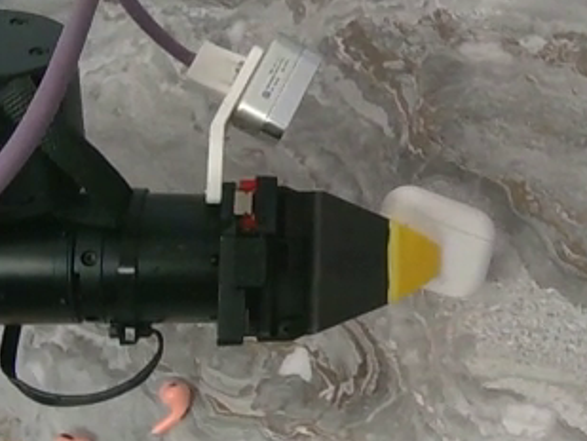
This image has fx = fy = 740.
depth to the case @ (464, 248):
34.3 cm
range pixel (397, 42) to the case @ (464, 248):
20.0 cm
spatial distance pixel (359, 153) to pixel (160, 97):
20.5 cm
